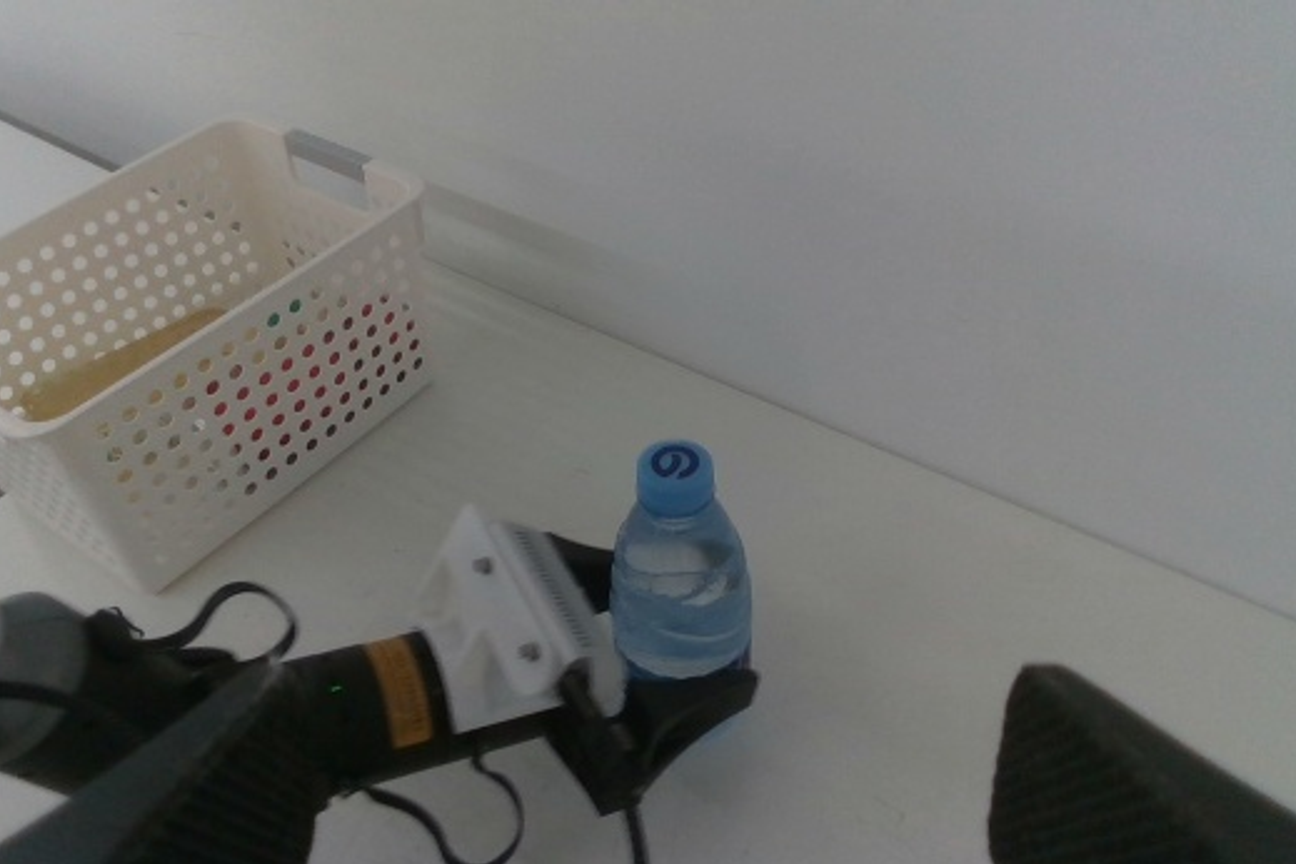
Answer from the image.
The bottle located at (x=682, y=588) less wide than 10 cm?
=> yes
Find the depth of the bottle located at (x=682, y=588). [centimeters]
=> 46.3 cm
